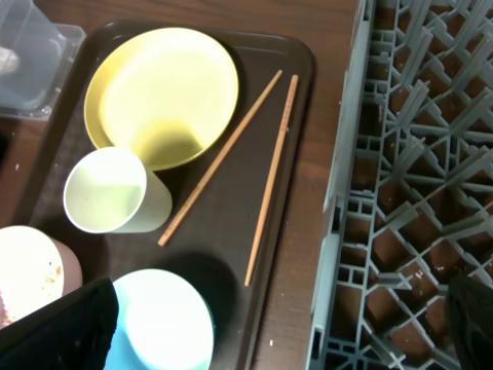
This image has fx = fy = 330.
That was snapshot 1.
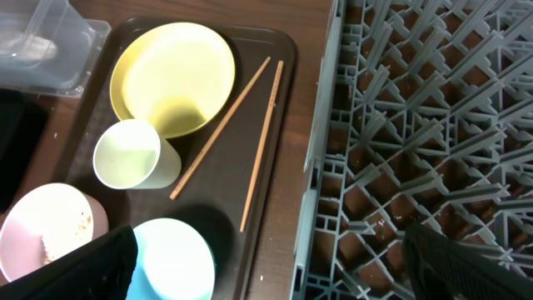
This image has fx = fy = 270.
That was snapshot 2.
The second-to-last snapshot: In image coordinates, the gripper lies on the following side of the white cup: right.
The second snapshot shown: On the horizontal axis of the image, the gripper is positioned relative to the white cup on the right.
